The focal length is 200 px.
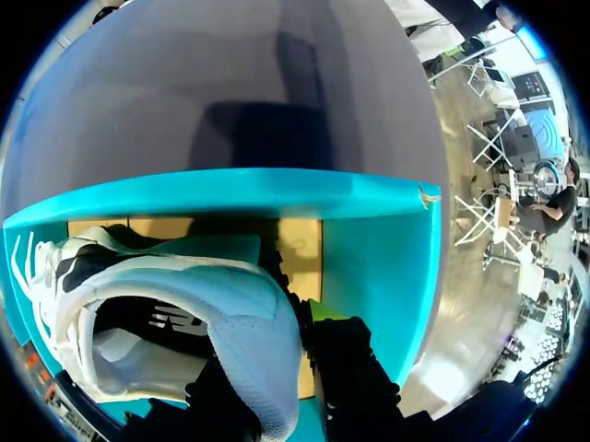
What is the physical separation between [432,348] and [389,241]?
2.307 metres

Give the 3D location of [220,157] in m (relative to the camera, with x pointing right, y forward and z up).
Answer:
(-0.073, 0.178, 0.068)

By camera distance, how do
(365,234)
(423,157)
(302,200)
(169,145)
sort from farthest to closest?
(423,157) → (169,145) → (365,234) → (302,200)

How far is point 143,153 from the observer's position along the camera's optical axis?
0.159 meters

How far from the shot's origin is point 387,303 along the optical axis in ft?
0.302

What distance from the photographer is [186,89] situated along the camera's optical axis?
16.1 cm

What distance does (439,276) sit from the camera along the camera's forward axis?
0.251 metres

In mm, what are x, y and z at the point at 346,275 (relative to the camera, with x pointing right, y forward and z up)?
(41, 146, -40)

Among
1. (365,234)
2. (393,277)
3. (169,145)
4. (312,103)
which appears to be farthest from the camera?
(312,103)

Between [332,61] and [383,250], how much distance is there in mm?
254

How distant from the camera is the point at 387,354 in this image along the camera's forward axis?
8.5cm

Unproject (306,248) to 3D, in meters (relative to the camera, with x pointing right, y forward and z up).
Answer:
(0.013, 0.197, -0.023)

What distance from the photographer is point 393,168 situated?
0.215 m

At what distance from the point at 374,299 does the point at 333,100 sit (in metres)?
0.214

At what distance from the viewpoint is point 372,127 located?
0.679 ft

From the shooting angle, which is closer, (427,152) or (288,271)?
(288,271)

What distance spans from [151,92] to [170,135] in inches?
3.27

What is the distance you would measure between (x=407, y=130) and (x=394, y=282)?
0.775ft

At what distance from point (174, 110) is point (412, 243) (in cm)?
24.8

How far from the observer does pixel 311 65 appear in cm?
18.6

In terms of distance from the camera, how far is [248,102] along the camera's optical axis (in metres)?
0.178

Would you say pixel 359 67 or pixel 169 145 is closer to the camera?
pixel 169 145

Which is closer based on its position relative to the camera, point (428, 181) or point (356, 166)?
point (356, 166)
